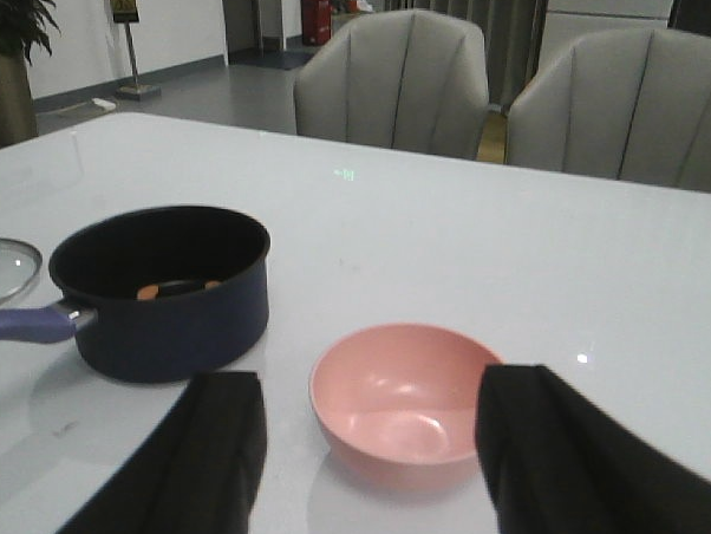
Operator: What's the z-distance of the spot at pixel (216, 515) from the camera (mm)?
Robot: Roughly 79 mm.
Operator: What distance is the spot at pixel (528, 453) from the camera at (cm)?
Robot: Roughly 9.0 cm from the viewpoint.
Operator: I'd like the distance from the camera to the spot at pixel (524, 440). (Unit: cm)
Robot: Approximately 9.2 cm.
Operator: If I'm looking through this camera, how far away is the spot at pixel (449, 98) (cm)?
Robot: It's about 132.0 cm away.
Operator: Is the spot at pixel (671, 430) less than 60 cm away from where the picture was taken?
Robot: yes
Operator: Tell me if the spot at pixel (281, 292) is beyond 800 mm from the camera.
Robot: no
